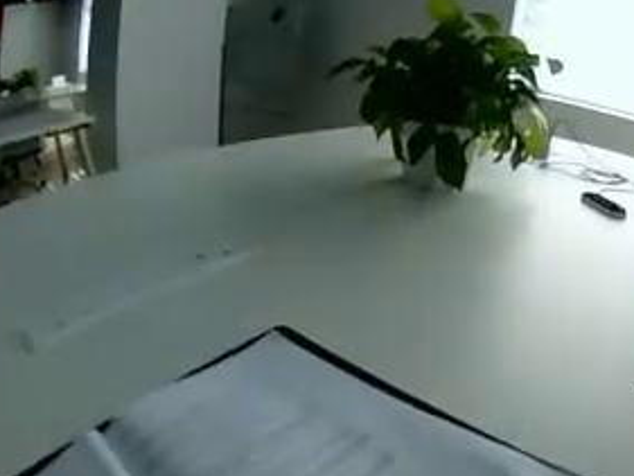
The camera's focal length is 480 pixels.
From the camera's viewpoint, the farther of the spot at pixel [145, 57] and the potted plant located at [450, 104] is the spot at pixel [145, 57].
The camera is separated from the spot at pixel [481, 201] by 0.805 meters.
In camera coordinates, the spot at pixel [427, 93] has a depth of 0.775 meters.
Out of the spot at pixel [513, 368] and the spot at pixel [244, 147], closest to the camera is the spot at pixel [513, 368].
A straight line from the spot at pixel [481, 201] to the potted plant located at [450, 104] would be 0.184 meters long.
